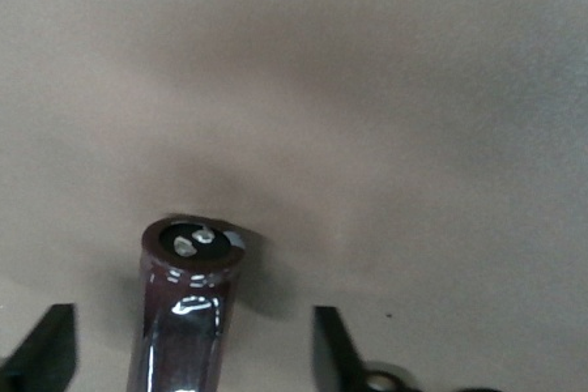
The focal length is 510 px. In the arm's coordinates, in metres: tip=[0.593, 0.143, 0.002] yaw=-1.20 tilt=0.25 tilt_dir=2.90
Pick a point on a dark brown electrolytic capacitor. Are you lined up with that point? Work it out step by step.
Dark brown electrolytic capacitor: pixel (190, 265)
Where the gripper would land: (193, 342)
Error right in the image ≈ 0.004 m
Error up in the image ≈ 0.037 m
Image right, in the arm's axes = (cos(yaw), sin(yaw)) = (cos(-1.20), sin(-1.20)) = (0.362, -0.932)
Image up, in the arm's axes = (-sin(yaw), cos(yaw)) = (0.932, 0.362)
Move = error right * image right + error up * image up = 0.004 * (0.362, -0.932) + 0.037 * (0.932, 0.362) = (0.036, 0.010) m
New position = tip + move = (0.593, 0.143) + (0.036, 0.010) = (0.629, 0.153) m
Distance to move = sqrt(0.036^2 + 0.010^2) = 0.037 m
Lined up (within 0.02 m)? 0.037 >= 0.02, so no
